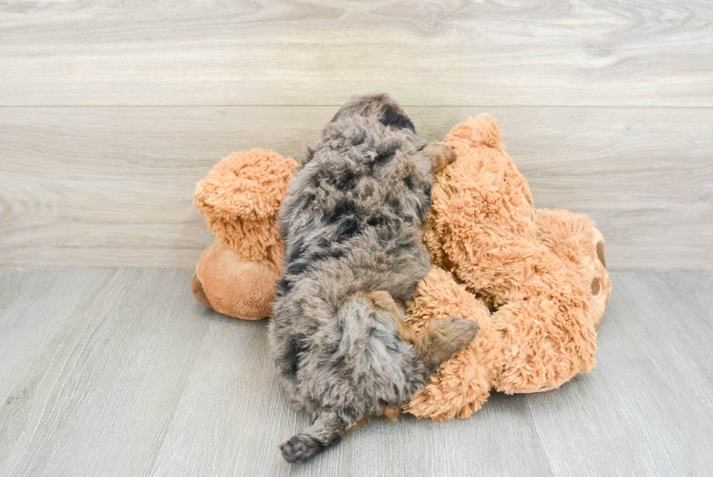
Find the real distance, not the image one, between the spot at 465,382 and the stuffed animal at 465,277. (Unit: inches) about 3.8 inches
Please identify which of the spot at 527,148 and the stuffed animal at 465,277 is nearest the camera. the stuffed animal at 465,277
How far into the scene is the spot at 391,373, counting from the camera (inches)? about 16.7 inches
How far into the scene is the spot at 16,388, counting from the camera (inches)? about 20.2 inches
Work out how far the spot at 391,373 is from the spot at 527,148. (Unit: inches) about 11.4 inches
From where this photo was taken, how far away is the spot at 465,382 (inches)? about 17.7 inches
